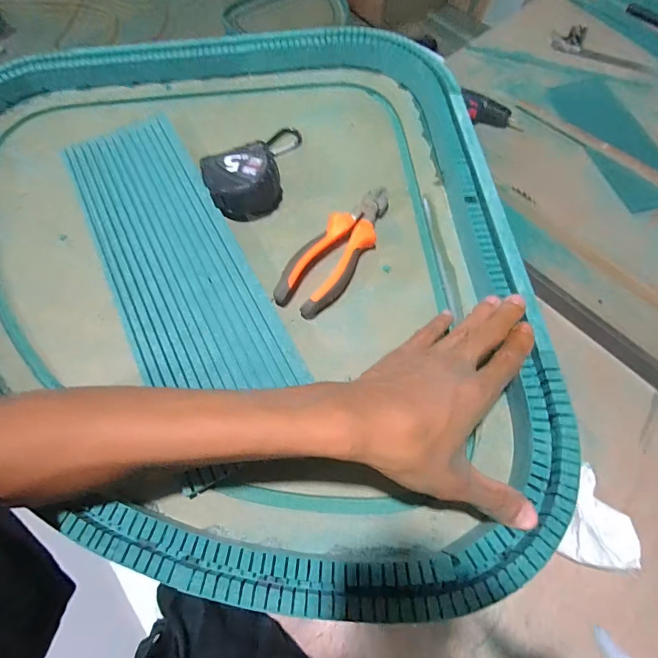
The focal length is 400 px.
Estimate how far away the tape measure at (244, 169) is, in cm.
41.6
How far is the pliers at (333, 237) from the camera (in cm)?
37.5
